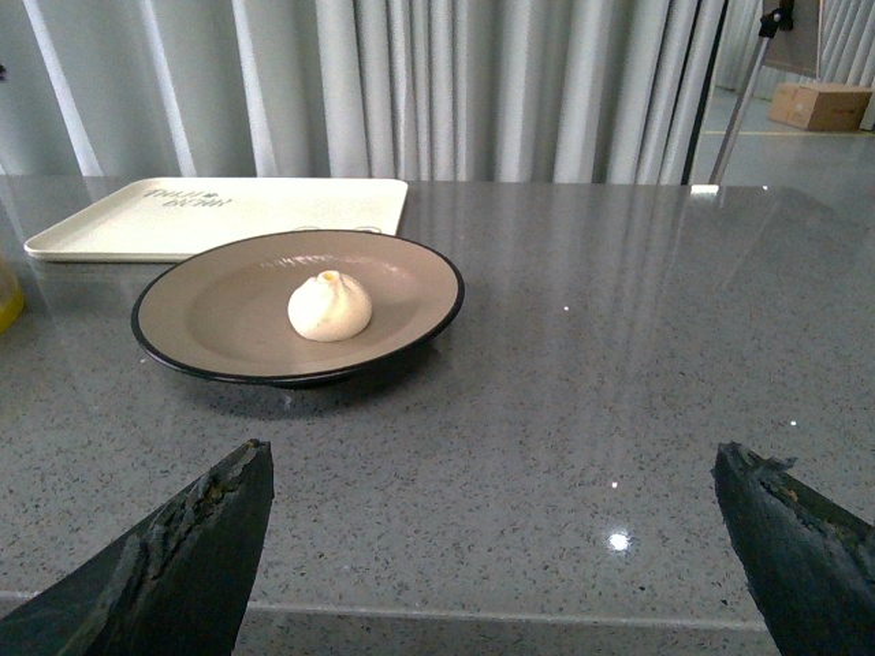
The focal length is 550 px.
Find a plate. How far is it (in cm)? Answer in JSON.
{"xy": [211, 317], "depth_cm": 38.1}
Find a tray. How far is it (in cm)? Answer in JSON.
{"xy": [159, 219], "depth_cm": 64.3}
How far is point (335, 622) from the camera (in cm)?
22.6
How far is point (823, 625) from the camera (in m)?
0.075
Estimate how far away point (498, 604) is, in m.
0.231
